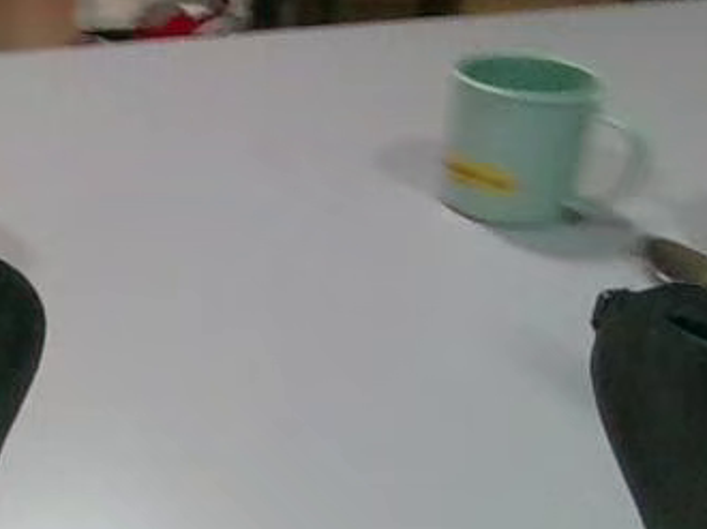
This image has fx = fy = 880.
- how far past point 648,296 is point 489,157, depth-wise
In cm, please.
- Approximately 38.0cm.
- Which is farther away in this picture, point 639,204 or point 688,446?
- Point 639,204, I'd say.
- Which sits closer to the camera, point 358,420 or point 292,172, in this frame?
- Point 358,420 is in front.
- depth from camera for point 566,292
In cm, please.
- It's roughly 44.5cm from the lens.
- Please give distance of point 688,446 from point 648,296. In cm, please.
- It's about 1.7cm.
